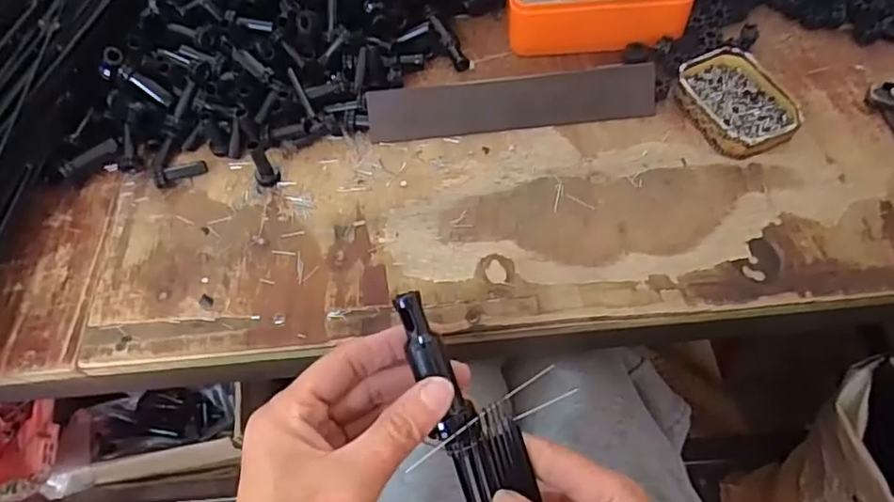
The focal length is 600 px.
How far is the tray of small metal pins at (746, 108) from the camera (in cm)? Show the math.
Edges: (692, 59), (774, 147)
Physical span ≈ 9.0 cm
Apparent span = √((774 − 692)² + (147 − 59)²) = 120 px
Distance from the camera = focal length × physical span / apparent span = 600 × 9.0 / 120 = 45.0 cm
